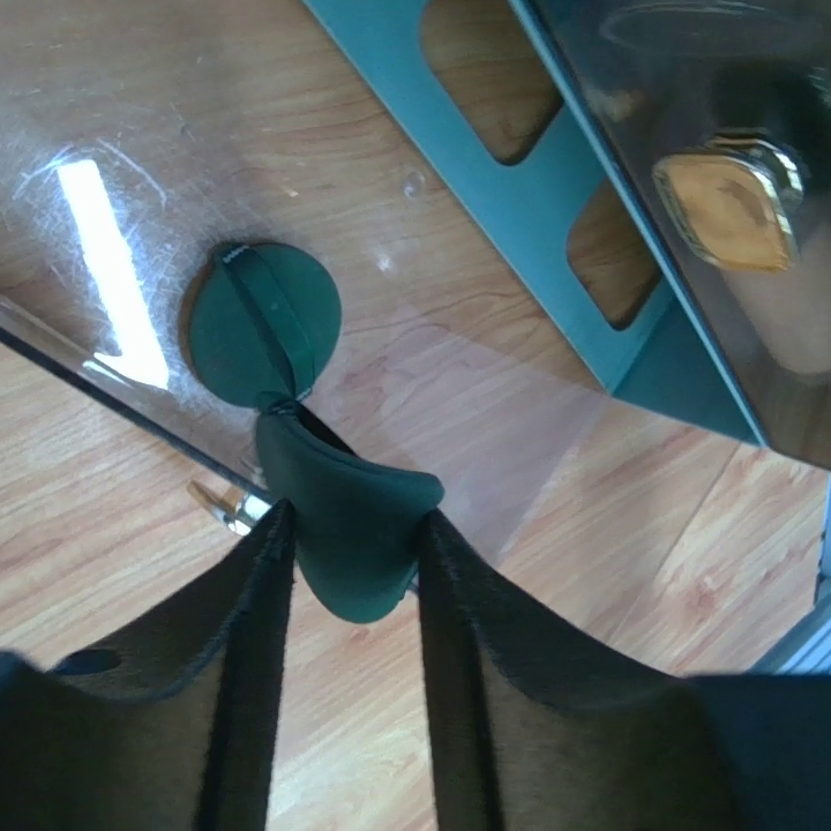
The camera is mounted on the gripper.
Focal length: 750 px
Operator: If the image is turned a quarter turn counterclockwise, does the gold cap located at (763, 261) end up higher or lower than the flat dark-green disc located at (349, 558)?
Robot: higher
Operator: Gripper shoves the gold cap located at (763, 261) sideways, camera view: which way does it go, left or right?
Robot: right
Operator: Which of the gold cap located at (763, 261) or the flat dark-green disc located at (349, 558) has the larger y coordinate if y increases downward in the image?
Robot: the flat dark-green disc
